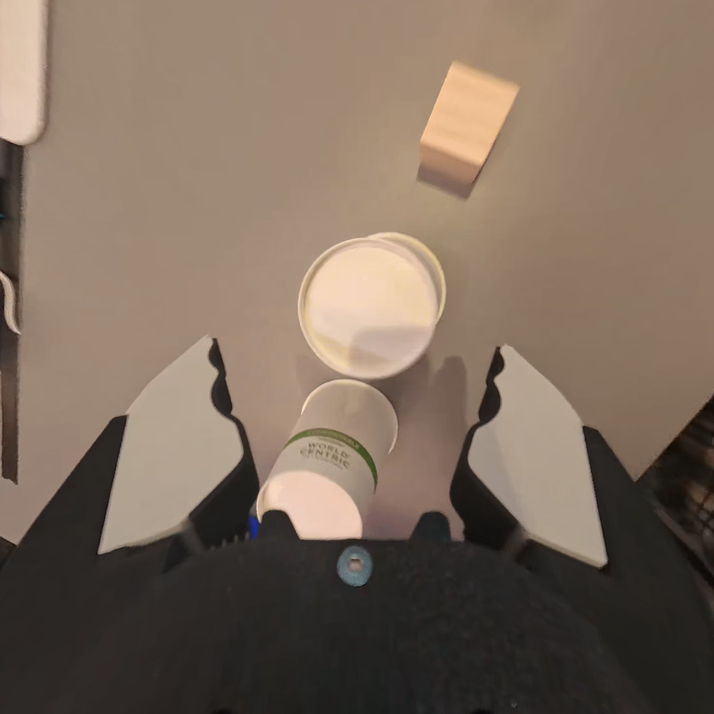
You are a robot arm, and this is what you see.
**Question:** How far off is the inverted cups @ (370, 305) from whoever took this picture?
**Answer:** 136 millimetres

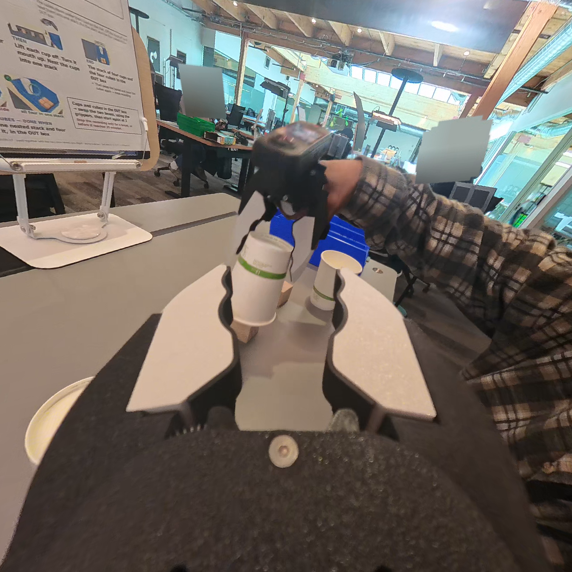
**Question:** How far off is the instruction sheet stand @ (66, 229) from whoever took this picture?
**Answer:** 493 millimetres

